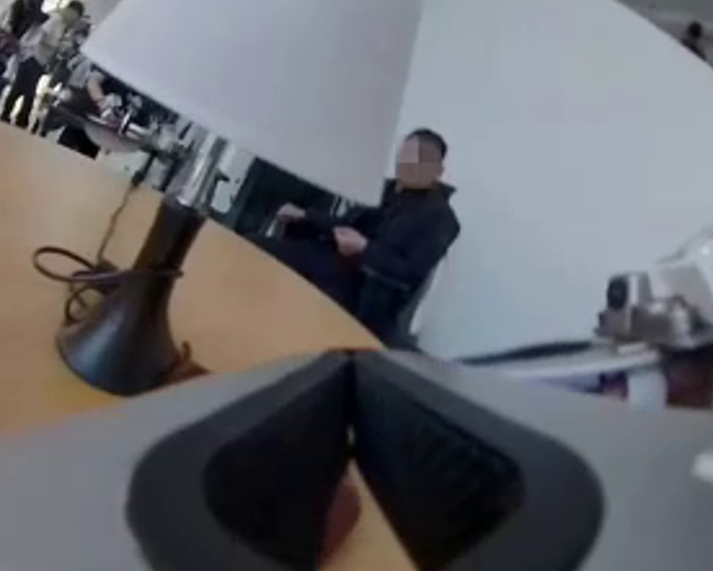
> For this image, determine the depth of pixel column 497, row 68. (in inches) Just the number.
97.4
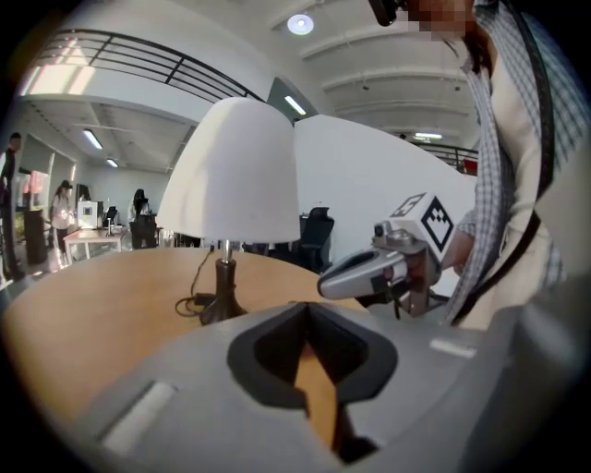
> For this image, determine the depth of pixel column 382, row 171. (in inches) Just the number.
81.8
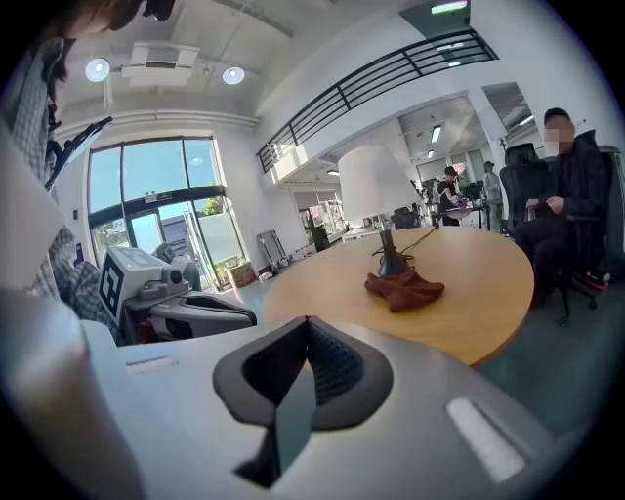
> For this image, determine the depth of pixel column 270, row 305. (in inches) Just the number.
18.0
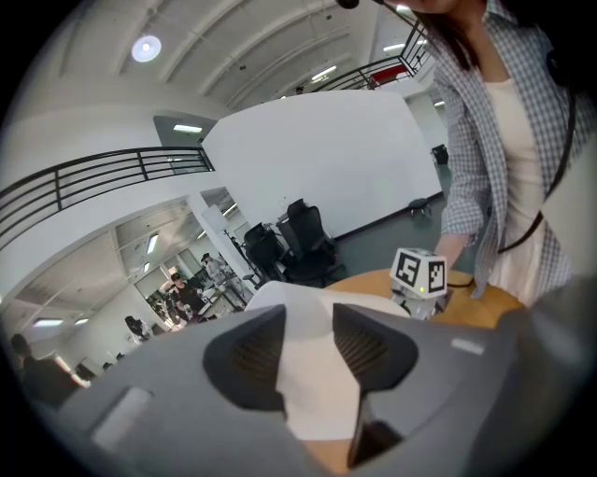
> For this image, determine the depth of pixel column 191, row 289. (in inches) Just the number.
80.6
